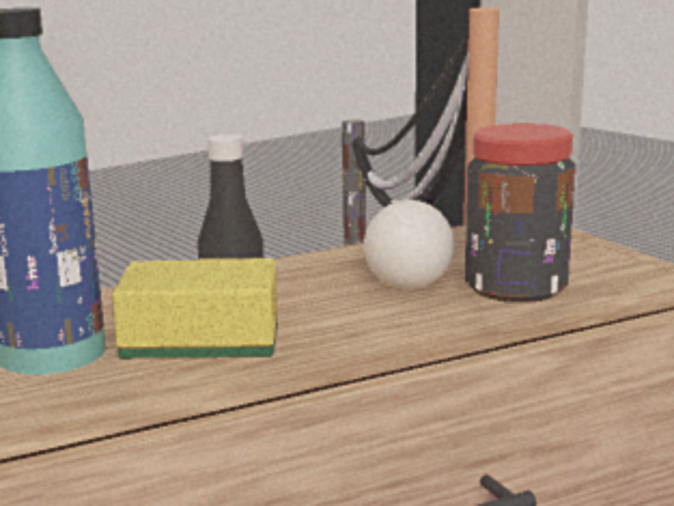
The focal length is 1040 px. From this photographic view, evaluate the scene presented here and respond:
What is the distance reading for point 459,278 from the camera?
0.70 metres

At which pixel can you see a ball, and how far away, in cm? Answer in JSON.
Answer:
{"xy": [408, 244], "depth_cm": 64.6}

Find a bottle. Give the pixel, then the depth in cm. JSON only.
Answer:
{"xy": [33, 205], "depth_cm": 52.8}

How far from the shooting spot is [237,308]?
0.56 meters

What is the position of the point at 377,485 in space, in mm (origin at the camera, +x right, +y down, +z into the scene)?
(23, 131, 586)

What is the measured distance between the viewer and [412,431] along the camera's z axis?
0.59 metres

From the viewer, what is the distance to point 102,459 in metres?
0.50

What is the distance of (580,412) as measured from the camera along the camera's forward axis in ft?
2.12

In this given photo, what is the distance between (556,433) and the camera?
64.0 centimetres

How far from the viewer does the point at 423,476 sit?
0.60 meters

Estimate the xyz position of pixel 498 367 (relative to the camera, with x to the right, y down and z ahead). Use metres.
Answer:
(0.092, 0.066, 0.605)

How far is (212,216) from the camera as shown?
0.92m

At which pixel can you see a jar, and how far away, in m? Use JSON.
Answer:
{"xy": [520, 212], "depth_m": 0.628}

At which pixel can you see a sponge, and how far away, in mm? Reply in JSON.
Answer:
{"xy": [197, 308], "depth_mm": 565}
